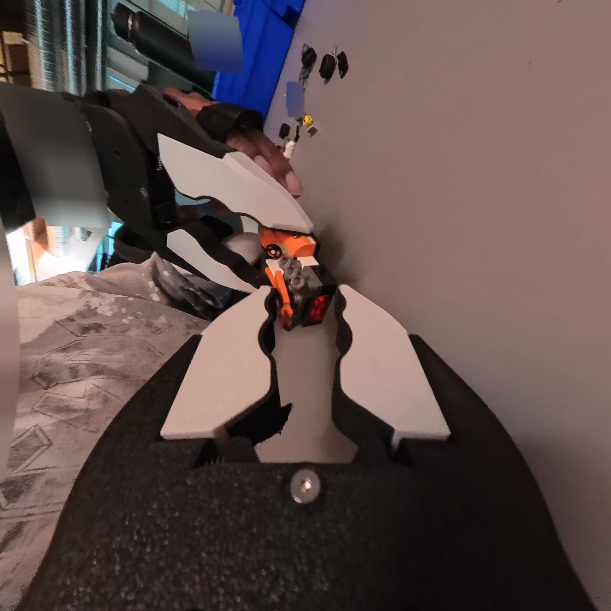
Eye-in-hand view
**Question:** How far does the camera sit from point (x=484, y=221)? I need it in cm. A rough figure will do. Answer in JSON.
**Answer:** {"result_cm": 12}

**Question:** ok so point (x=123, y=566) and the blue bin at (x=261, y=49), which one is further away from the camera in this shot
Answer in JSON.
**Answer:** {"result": "blue bin at (x=261, y=49)"}

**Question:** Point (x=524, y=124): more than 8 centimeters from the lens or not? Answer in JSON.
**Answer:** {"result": true}

